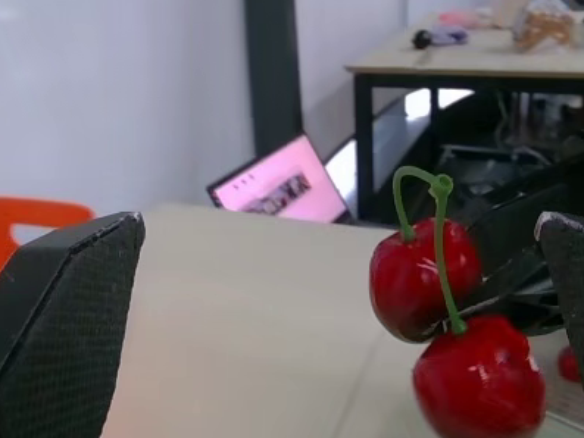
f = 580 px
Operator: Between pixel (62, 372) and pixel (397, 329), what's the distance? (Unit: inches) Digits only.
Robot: 3.4
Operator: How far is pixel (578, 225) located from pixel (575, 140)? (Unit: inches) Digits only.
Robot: 3.8
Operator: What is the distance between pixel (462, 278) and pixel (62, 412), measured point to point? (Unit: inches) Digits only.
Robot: 3.7
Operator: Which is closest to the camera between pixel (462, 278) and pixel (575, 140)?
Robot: pixel (462, 278)
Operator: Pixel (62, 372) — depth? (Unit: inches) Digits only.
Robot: 2.8
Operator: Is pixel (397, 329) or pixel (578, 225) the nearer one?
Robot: pixel (578, 225)
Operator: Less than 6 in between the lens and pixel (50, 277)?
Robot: Yes.
